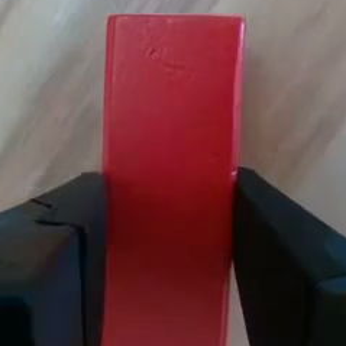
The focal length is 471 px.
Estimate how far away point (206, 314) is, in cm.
10.0
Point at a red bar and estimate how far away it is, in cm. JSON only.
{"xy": [174, 126], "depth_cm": 9.7}
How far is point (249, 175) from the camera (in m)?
0.103
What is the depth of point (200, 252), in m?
0.099
